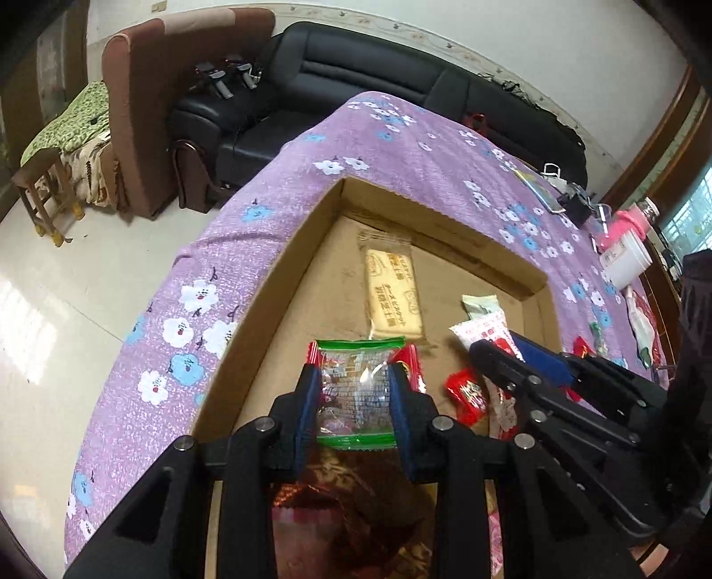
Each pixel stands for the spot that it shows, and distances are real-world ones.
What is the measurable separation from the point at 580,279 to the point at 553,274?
0.302 ft

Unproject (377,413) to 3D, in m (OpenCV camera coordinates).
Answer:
(0.010, 0.051, 0.114)

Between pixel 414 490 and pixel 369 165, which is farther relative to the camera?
pixel 369 165

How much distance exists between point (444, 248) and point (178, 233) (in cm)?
121.8

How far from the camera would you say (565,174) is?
1.05 meters

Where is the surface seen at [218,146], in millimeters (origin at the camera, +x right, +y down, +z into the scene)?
(-507, -571, 818)

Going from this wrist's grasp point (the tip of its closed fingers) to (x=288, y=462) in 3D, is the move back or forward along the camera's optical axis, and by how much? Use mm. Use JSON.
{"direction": "back", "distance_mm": 67}

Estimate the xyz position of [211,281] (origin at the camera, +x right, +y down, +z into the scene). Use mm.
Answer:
(-86, -11, 149)

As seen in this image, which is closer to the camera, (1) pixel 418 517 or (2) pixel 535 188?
(1) pixel 418 517

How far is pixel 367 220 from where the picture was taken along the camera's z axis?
21.0 cm

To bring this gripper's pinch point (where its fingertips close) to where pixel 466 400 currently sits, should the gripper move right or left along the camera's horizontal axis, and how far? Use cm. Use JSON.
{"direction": "right", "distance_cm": 6.6}

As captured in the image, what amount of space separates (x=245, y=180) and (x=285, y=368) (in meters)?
1.00

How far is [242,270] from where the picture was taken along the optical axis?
15.7 cm

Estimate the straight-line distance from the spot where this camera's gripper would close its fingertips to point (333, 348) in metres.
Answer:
0.02

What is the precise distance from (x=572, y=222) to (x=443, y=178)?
0.34 meters

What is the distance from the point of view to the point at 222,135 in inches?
31.35

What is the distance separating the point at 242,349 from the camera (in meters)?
0.12

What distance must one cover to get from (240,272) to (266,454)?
117 millimetres

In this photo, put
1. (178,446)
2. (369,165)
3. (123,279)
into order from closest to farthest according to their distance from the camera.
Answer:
(178,446) → (369,165) → (123,279)

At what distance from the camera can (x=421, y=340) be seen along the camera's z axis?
0.544 feet

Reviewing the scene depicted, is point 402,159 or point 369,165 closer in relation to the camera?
point 369,165

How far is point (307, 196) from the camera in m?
0.21

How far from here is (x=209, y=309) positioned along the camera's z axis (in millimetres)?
140

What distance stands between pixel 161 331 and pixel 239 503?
4.74 inches

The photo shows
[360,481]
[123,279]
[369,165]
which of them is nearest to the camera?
[360,481]

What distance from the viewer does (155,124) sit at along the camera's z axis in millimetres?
672

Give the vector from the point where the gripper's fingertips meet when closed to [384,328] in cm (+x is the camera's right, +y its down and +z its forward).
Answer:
(1.8, -1.8, 2.8)
